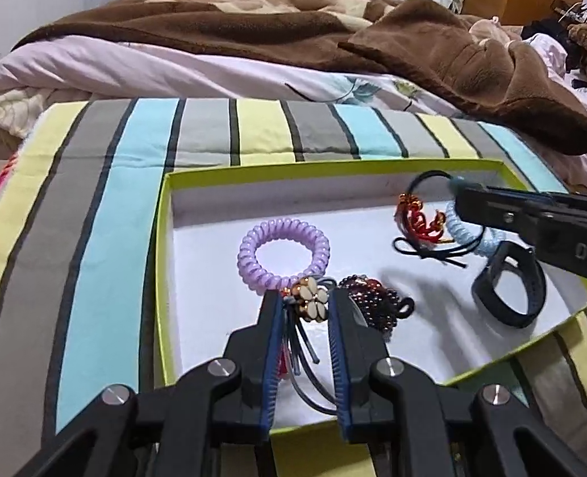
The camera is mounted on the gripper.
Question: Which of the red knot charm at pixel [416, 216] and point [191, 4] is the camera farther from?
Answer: The farther one is point [191, 4].

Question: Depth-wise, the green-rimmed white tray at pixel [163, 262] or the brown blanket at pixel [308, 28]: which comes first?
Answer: The green-rimmed white tray.

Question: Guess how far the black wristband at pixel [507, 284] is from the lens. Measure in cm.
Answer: The black wristband at pixel [507, 284] sits about 21.5 cm away.

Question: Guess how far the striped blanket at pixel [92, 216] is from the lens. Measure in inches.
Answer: I'd estimate 8.1 in.

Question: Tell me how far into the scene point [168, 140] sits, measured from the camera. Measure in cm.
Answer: Approximately 26.9 cm.

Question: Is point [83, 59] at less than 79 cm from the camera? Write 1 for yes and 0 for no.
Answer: 1

